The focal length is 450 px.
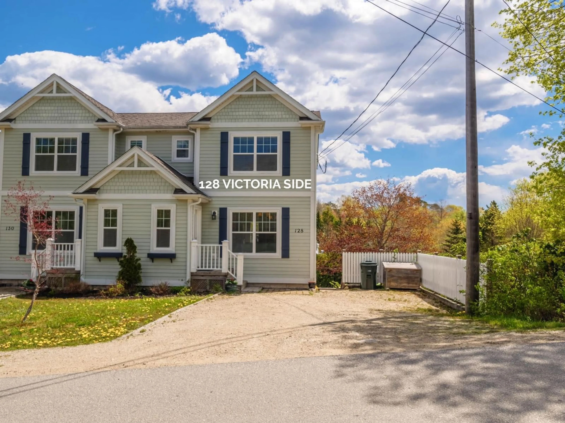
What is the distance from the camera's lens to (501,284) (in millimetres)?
10195

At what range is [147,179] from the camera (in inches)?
635

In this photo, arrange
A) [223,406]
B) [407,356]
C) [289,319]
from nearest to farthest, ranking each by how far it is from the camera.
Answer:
1. [223,406]
2. [407,356]
3. [289,319]

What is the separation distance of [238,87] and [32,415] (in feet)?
47.6

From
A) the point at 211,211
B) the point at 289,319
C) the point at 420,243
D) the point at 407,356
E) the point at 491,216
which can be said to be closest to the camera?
the point at 407,356

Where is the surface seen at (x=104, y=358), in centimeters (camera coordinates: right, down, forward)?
(-276, 228, 699)

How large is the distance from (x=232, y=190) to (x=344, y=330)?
9.87 meters

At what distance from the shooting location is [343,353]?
270 inches

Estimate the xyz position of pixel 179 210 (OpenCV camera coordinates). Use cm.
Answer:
(-368, -3, 1609)

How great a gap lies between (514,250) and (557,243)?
87 cm

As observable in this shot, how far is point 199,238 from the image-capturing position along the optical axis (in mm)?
17266

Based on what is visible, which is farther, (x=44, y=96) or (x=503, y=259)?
(x=44, y=96)

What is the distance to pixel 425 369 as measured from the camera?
229 inches

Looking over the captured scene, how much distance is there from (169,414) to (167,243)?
11997 mm

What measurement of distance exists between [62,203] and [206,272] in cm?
674

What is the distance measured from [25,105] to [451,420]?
19188 millimetres

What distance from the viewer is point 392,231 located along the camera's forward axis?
992 inches

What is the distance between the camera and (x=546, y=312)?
9.52 metres

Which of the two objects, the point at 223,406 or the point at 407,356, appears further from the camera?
the point at 407,356

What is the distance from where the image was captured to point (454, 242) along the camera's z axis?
3300 cm

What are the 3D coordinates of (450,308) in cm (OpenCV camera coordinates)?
(478, 277, 1280)

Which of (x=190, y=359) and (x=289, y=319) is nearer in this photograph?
(x=190, y=359)

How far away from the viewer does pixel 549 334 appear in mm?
7602
